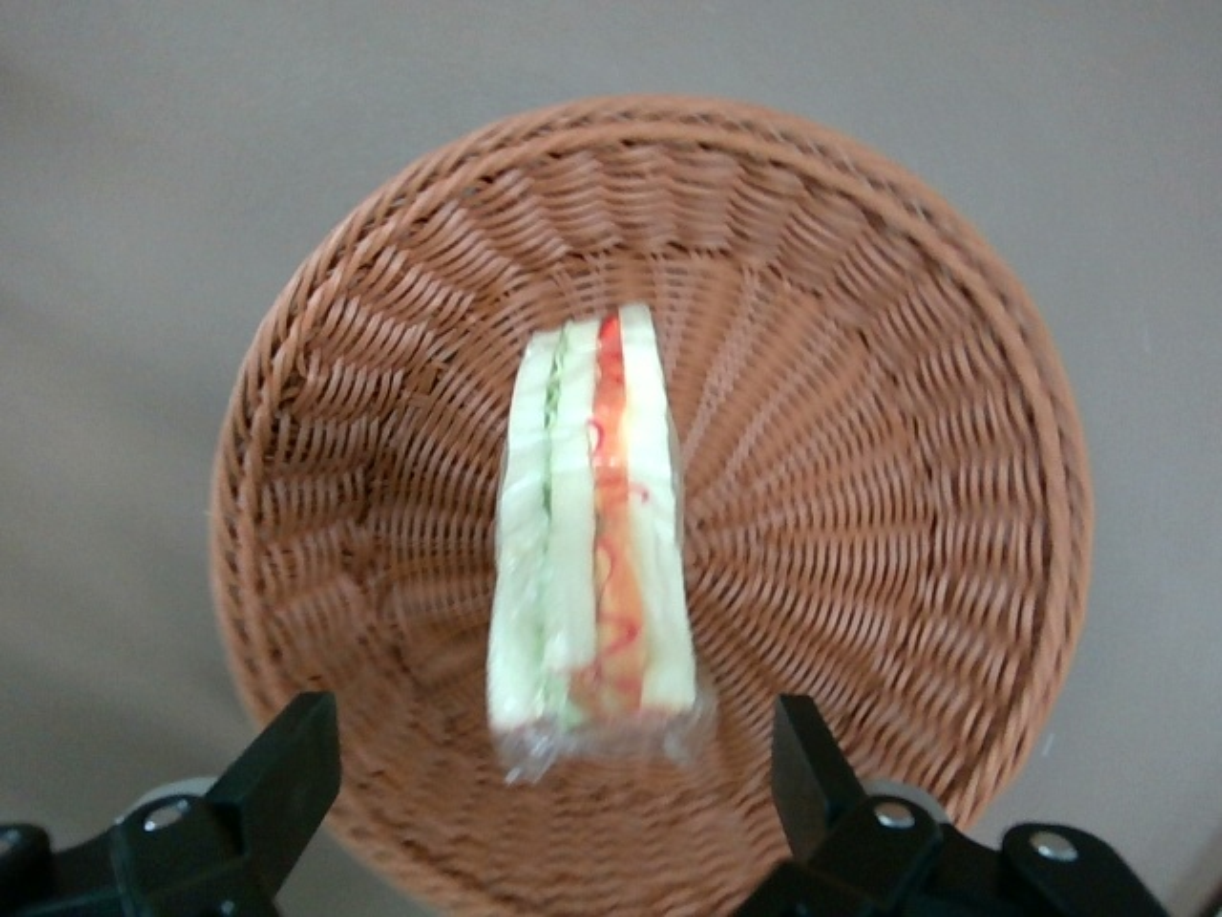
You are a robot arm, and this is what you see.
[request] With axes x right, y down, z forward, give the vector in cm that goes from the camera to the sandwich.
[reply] (-0.8, 2.0, 19.6)
